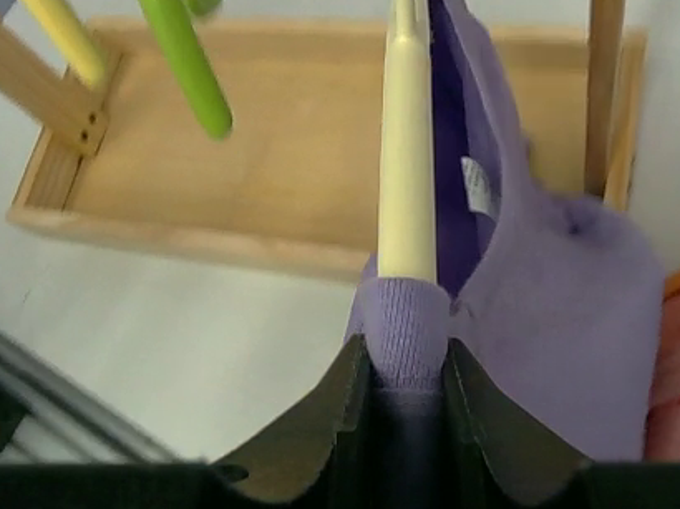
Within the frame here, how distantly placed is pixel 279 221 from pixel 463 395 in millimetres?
526

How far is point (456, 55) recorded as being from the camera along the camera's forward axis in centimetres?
18.9

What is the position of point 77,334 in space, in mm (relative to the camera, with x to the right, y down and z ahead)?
(-253, 78, 660)

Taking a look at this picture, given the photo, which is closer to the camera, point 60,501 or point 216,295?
point 60,501

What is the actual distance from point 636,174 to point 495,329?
1.335 feet

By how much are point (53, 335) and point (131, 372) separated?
10.2 centimetres

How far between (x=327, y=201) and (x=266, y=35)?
180 millimetres

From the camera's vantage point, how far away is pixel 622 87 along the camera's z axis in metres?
0.507

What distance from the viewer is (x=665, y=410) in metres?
0.305

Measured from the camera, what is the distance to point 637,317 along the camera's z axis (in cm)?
21.6

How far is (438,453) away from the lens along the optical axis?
11.1cm

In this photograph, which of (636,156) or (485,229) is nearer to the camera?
(485,229)

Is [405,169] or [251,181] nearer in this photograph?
[405,169]

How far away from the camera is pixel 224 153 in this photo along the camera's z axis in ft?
2.191

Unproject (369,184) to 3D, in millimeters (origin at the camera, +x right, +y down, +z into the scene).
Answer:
(28, -64, 600)

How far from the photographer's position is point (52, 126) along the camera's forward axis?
2.217ft

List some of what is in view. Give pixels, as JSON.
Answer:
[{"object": "hanger", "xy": [407, 141]}]

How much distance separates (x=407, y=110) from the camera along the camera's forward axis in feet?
0.490
